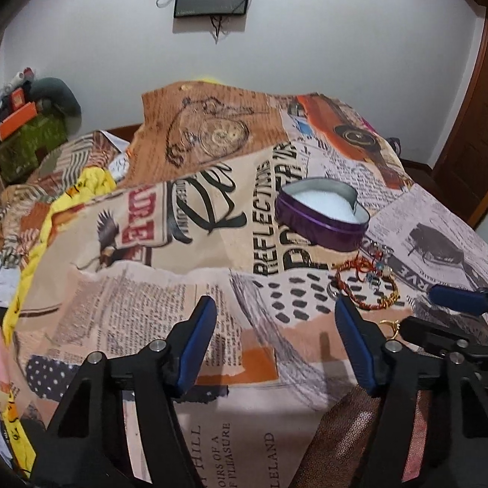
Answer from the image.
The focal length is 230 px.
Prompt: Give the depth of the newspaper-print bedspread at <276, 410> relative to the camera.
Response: Somewhere near 11.1 centimeters.

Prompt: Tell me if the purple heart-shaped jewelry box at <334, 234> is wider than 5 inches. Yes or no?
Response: No.

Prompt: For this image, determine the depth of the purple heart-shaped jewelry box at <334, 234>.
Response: Roughly 22.0 centimeters from the viewpoint.

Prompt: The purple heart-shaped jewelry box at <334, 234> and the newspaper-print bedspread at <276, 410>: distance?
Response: I get 16.3 centimeters.

